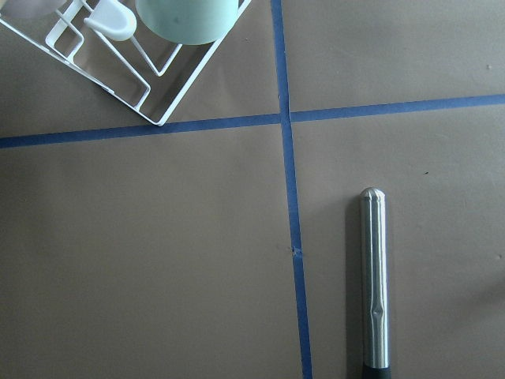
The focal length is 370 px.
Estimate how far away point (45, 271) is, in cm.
36.0
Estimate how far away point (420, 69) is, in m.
0.360
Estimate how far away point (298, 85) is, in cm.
35.8
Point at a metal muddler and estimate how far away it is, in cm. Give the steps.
Position in the image: (374, 262)
Edges: (362, 283), (386, 283)
Apparent size = 386 - 362 = 24 px
Real size ≈ 2.3 cm
Distance from the camera = focal length × real size / apparent size = 370 × 2.3 / 24 = 35.5 cm
